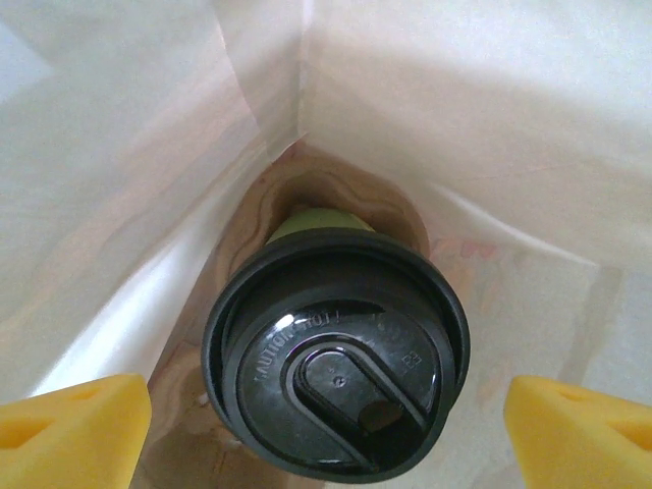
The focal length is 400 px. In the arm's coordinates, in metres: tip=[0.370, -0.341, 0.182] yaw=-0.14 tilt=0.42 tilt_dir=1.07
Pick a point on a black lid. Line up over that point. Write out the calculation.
Black lid: pixel (336, 351)
Where the gripper would land: (315, 363)
Offset right in the image ≈ 0.007 m
Offset up in the image ≈ 0.003 m
Image right, in the arm's axes = (cos(yaw), sin(yaw)) = (cos(-0.14), sin(-0.14)) = (0.990, -0.140)
Image up, in the arm's axes = (-sin(yaw), cos(yaw)) = (0.140, 0.990)
Move = offset right × image right + offset up × image up = 0.007 × (0.990, -0.140) + 0.003 × (0.140, 0.990) = (0.007, 0.002) m
New position = tip + move = (0.370, -0.341) + (0.007, 0.002) = (0.377, -0.339) m
Length of the move = √(0.007² + 0.002²) = 0.007 m
Lined up already (within 0.02 m)? 0.007 < 0.02, so yes
